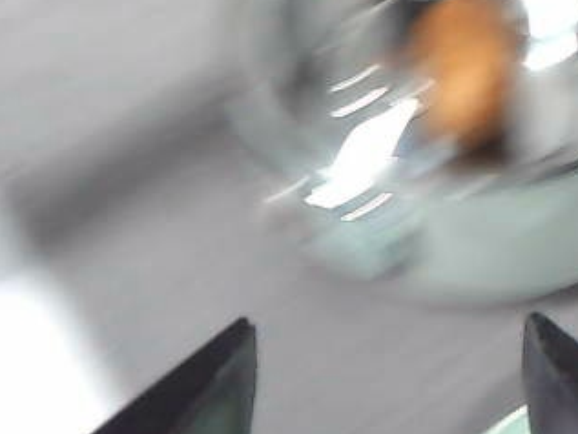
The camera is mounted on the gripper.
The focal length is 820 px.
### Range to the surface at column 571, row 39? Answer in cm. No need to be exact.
approx. 47 cm

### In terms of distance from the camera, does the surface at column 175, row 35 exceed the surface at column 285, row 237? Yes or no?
yes

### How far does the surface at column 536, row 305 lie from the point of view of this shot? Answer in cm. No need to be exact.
approx. 45 cm

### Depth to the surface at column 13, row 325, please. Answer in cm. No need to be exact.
approx. 53 cm

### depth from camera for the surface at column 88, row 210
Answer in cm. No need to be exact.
approx. 56 cm

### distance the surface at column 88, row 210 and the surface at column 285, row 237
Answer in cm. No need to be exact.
approx. 14 cm

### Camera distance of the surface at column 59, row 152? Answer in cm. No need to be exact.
approx. 59 cm

